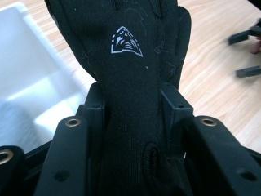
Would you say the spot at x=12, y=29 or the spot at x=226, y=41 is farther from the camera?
spot at x=226, y=41
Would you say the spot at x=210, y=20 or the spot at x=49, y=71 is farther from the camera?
spot at x=210, y=20
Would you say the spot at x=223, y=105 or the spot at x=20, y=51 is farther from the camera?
spot at x=223, y=105
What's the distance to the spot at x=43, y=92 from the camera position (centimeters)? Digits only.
29.1
